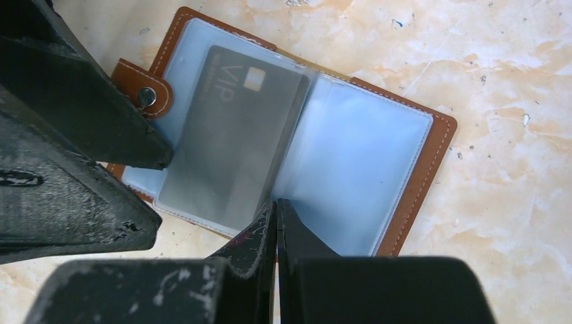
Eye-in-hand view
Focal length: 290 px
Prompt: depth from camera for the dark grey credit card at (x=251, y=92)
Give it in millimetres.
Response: 149 millimetres.

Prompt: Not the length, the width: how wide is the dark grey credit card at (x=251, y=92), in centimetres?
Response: I'd estimate 5.4 centimetres.

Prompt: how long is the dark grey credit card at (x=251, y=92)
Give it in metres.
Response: 0.087 metres or so.

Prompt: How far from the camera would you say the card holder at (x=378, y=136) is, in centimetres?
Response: It's 14.9 centimetres away.

